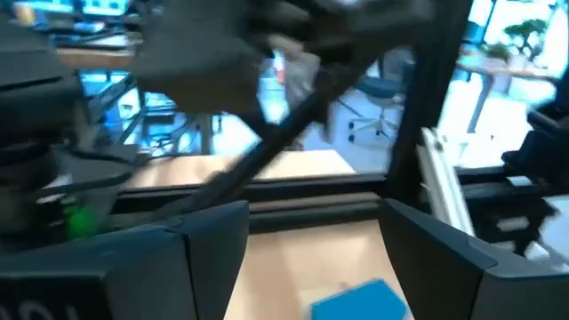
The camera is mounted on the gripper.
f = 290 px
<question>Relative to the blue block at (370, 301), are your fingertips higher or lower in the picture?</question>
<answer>higher</answer>
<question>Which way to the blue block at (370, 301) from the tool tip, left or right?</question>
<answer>right</answer>
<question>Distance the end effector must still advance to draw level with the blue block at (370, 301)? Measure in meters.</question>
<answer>0.050 meters</answer>
